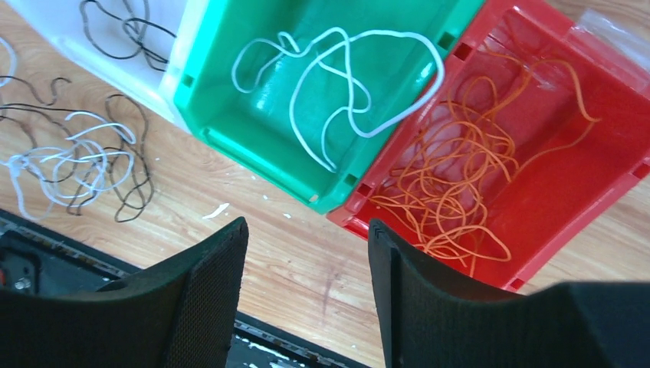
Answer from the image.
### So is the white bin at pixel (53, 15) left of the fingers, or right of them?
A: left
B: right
A

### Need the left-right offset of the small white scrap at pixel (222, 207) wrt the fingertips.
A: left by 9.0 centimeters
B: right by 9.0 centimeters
A

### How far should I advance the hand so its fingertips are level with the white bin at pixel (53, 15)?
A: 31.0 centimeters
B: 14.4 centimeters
B

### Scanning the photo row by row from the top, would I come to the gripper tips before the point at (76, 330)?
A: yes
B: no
A

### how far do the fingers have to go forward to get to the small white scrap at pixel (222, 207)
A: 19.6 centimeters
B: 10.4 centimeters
B

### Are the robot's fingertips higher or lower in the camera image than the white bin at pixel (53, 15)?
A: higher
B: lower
B

